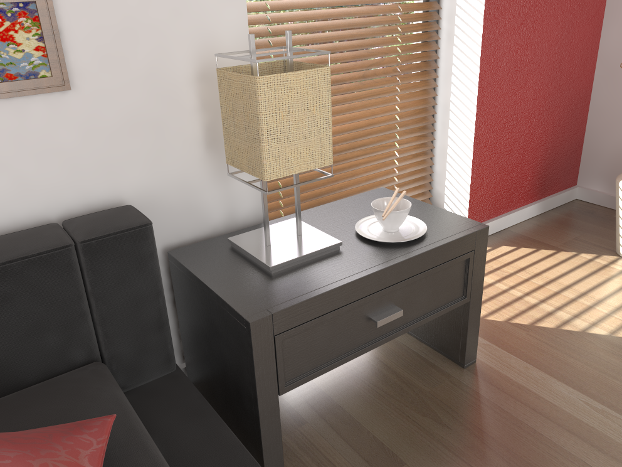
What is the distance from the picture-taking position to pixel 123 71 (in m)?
1.20

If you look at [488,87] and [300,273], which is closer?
[300,273]

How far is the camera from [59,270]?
1065 mm

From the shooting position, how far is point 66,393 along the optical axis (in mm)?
1057

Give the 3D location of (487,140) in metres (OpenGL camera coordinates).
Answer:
(0.69, 0.36, -2.18)

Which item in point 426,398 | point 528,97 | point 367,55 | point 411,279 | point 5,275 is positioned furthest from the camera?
point 528,97

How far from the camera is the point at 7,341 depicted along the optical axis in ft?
3.44

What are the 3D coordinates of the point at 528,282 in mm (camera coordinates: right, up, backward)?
(777, -173, -1983)

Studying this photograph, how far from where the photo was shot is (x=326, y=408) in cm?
143

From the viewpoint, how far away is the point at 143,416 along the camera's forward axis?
1166mm

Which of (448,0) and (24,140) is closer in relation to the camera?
(24,140)

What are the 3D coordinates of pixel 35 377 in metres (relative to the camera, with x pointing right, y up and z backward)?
(-0.55, -0.28, -1.10)

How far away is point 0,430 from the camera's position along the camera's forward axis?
97 centimetres

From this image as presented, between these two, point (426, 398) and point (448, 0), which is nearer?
point (426, 398)

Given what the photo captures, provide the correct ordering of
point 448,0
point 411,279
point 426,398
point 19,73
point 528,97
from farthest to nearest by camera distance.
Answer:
1. point 528,97
2. point 448,0
3. point 426,398
4. point 411,279
5. point 19,73

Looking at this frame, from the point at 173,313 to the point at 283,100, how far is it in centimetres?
67

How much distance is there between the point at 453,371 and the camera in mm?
1551

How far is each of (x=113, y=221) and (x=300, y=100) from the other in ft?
1.49

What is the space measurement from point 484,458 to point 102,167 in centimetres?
108

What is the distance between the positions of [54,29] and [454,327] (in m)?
1.21

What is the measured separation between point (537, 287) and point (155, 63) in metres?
1.46

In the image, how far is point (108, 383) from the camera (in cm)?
108

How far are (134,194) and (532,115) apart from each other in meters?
1.71
